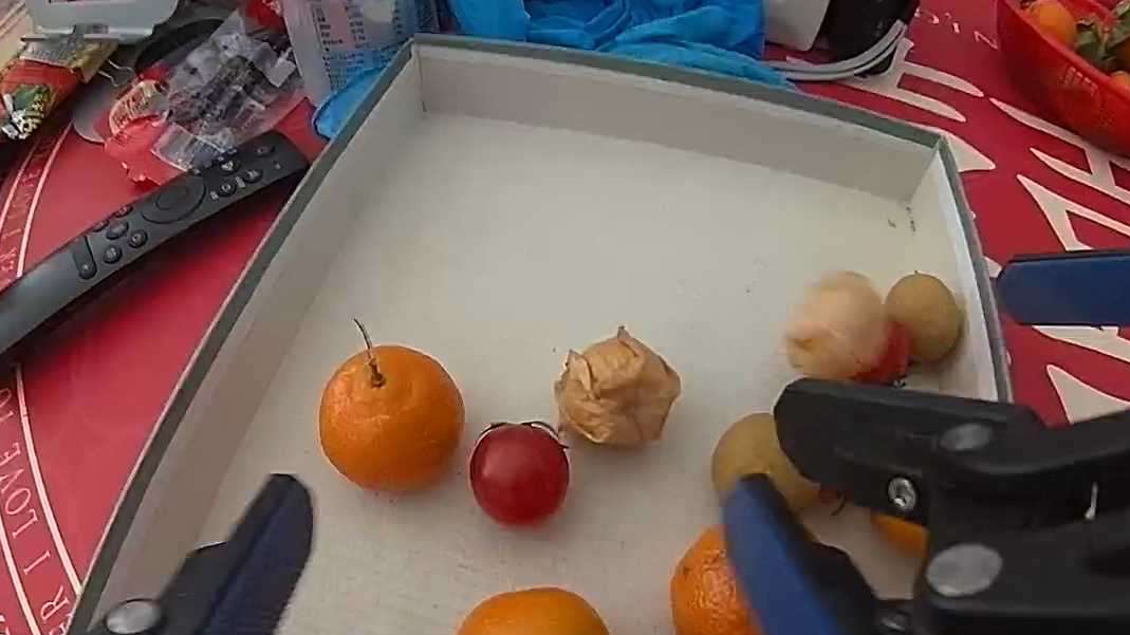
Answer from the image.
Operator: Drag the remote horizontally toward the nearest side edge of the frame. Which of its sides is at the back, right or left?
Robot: right
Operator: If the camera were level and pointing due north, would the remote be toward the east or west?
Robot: west
